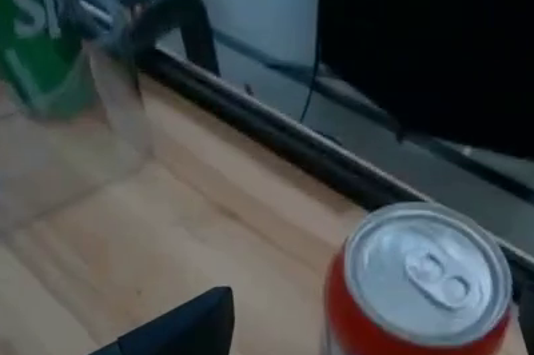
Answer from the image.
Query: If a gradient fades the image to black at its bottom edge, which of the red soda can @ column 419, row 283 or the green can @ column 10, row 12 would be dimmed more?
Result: The red soda can
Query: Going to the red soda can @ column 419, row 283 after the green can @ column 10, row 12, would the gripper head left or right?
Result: Right
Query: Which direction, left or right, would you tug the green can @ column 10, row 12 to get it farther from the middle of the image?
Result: Left
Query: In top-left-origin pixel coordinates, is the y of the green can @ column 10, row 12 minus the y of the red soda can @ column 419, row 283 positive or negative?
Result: Negative
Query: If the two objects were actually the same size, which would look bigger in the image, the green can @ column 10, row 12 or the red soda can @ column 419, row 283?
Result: The red soda can
